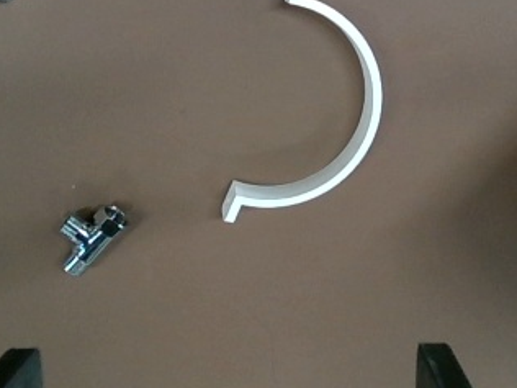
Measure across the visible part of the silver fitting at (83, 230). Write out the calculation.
True size ≈ 3.4 cm
Edge pixels: (69, 216), (101, 249)
Apparent size = √((101 − 69)² + (249 − 216)²) = 46 px
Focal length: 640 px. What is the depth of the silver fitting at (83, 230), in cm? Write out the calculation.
Distance from the camera = focal length × true size / apparent size = 640 × 3.4 / 46 = 47.3 cm
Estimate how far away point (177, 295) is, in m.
0.50
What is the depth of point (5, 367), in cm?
13.9
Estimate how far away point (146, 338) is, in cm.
50.9
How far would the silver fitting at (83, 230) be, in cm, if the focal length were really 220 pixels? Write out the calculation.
Distance from the camera = focal length × true size / apparent size = 220 × 3.4 / 46 = 16.3 cm
